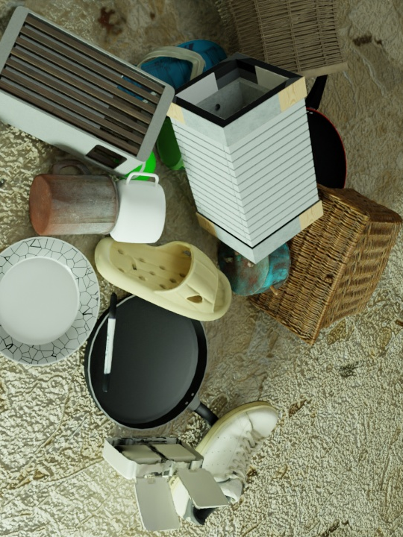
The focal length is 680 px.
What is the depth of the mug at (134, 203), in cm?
102.4
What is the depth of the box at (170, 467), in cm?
105.8
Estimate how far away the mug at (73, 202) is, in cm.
99.4
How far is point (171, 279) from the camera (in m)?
1.04
